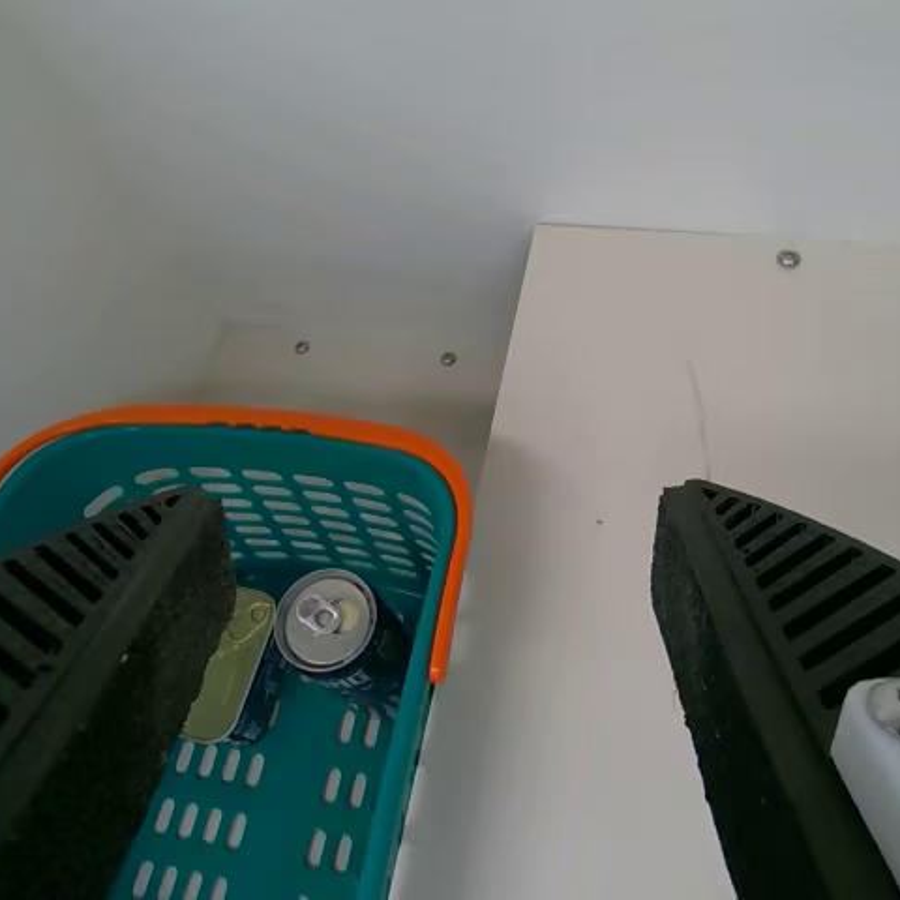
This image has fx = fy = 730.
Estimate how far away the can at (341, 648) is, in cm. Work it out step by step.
True span ~ 5.5 cm
Edge pixels: (323, 686), (370, 590)
Span in pixels = sqrt((370 - 323)**2 + (686 - 590)**2) = 107 px
Distance from the camera = focal length * true span / span in pixels = 730 * 5.5 / 107 = 37.5 cm
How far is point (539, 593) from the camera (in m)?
0.387
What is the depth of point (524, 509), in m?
0.412
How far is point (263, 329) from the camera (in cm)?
68.7
